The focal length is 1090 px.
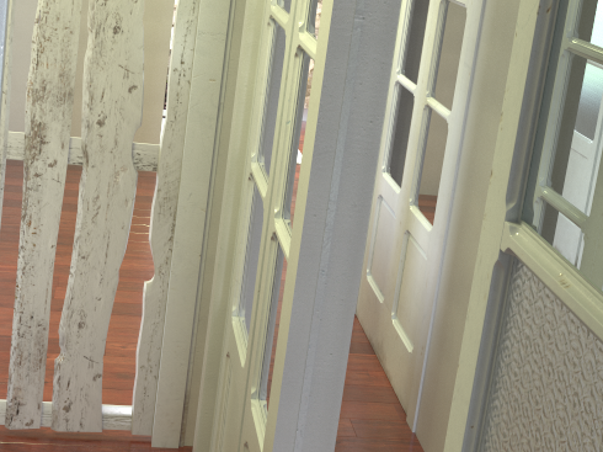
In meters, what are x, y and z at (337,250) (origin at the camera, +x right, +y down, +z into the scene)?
(0.07, 0.04, 1.99)

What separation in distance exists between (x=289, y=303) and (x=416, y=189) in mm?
2522

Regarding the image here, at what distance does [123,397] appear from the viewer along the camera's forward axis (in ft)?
13.8

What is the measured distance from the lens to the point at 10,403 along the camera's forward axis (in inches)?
150

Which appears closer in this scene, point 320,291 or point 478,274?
point 478,274

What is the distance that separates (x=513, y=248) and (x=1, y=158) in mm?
2633

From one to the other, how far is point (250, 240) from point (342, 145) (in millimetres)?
1191

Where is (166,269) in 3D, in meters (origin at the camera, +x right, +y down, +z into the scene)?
(-0.46, 0.14, 3.73)

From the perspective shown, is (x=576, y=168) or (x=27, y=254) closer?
(x=576, y=168)

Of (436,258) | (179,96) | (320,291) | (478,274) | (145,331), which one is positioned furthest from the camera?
(436,258)

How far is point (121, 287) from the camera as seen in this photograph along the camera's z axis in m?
5.23

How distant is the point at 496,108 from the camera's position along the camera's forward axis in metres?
3.57

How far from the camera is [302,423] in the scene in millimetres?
2091

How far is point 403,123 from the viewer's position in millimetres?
5058

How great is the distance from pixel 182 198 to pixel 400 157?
174 centimetres

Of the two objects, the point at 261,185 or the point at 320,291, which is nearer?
the point at 320,291

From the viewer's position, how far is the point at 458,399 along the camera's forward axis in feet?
4.39

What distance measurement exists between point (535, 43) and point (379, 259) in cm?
381

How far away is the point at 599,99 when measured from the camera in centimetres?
104

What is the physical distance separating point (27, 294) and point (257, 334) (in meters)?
1.32

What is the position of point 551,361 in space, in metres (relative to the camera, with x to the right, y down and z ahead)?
(0.25, 0.13, 1.12)

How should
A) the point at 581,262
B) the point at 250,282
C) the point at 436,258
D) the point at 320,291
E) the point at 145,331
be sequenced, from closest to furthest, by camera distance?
the point at 581,262 → the point at 320,291 → the point at 250,282 → the point at 145,331 → the point at 436,258

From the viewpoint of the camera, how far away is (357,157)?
1944 millimetres
